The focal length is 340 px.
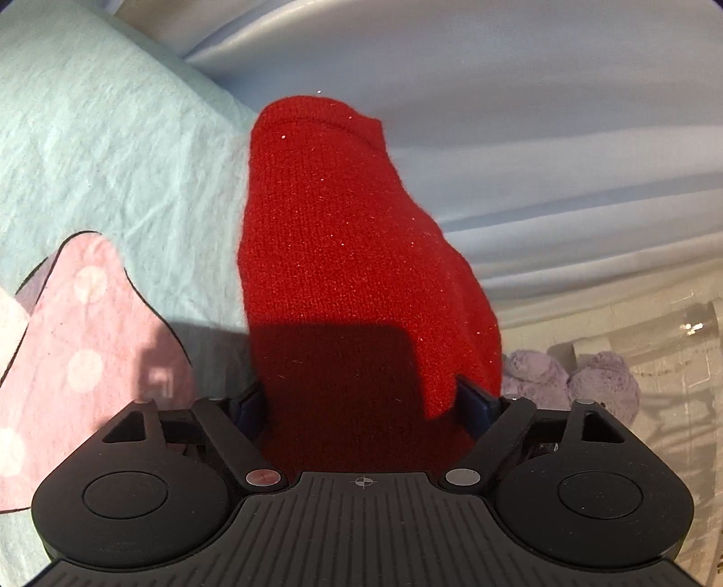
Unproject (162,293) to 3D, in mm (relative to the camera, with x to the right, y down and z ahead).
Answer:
(-79, -2, 120)

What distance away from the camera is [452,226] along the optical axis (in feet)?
1.382

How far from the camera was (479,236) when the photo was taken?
0.437 m

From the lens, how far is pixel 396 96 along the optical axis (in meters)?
0.227

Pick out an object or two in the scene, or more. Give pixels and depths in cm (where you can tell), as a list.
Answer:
- purple plush bear (570, 384): 50.1 cm
- light teal sheet (91, 127)
- folded red knit garment (344, 253)

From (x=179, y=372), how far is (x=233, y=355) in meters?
0.029

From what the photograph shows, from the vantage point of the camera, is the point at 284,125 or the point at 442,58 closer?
the point at 284,125

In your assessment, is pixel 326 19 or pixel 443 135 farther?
pixel 443 135

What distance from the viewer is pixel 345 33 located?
0.535 feet

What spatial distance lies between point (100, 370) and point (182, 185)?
9.0 centimetres

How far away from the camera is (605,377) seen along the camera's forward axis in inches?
18.08

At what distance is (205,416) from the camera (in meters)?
0.084

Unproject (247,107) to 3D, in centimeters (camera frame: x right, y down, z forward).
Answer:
(-8.5, -14.6, 21.9)

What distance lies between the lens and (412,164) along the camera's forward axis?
12.46 inches

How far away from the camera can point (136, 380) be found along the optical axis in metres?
0.101

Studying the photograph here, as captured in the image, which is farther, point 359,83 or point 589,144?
point 589,144

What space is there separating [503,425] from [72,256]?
0.488 feet

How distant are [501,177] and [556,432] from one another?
31.0 centimetres
